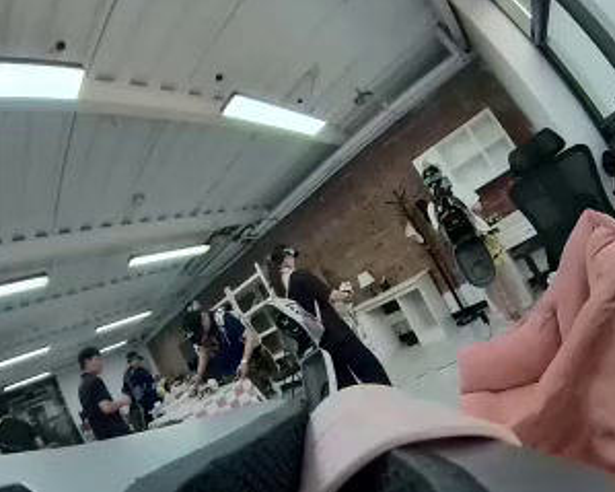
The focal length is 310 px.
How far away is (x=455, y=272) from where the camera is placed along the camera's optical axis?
12.751 feet

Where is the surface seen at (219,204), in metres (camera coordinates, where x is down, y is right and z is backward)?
(-0.626, -1.348, -4.651)

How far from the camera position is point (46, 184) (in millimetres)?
2404

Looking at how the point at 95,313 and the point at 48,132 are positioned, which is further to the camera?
the point at 95,313

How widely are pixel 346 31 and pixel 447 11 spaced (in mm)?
1134

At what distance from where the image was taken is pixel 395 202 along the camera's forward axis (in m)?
4.227

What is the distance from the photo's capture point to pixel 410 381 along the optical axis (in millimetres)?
2897

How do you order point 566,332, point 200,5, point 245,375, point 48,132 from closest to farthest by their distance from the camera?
point 566,332 → point 200,5 → point 48,132 → point 245,375

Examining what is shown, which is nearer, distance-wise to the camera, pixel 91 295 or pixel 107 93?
pixel 107 93

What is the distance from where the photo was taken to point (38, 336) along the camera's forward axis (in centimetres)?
466.6

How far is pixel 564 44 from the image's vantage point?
1632 millimetres

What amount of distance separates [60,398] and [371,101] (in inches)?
344.31

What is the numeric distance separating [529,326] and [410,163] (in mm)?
3501

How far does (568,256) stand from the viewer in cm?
80.7

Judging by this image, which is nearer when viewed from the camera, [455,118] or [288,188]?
[455,118]

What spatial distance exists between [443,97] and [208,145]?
3021 millimetres

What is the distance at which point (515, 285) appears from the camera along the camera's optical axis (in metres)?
2.784

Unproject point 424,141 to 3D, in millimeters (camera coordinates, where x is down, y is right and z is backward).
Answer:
(-1413, 1567, -3920)

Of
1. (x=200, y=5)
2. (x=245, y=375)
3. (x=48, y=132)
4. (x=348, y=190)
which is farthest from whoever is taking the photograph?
(x=348, y=190)

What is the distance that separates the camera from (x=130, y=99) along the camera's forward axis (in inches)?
78.13

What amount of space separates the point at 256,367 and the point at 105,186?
95.19 inches

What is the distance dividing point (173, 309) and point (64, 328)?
2189mm

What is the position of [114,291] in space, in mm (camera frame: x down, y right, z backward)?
(797, -3429, -5032)
